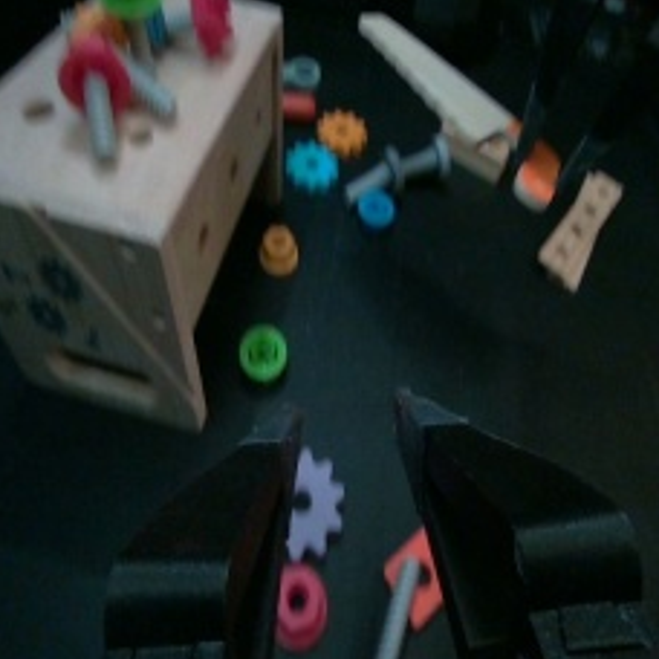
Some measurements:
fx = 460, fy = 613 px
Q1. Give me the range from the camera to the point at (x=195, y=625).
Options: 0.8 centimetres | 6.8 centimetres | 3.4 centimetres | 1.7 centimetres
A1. 6.8 centimetres

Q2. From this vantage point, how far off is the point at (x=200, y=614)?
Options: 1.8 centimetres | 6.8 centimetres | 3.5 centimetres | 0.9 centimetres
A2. 6.8 centimetres

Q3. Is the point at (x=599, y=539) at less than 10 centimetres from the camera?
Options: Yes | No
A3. Yes

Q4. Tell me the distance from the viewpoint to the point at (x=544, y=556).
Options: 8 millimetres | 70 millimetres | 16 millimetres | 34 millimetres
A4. 70 millimetres

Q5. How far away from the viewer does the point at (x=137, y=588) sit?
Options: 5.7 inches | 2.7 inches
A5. 2.7 inches

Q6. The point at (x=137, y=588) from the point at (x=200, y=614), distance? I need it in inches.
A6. 0.4 inches

